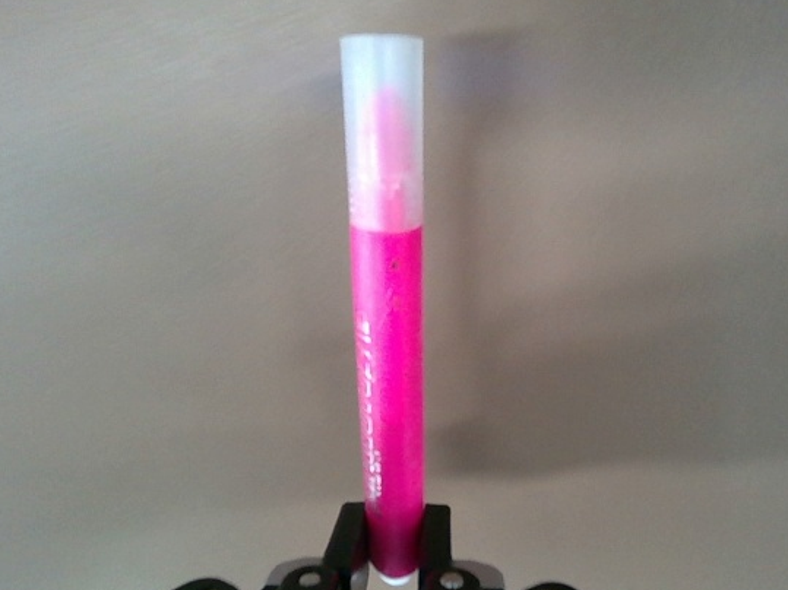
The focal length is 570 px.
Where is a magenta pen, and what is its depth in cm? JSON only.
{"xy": [382, 64], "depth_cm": 10.0}
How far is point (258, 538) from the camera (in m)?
0.219
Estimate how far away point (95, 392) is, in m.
0.194
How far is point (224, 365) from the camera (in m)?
0.182
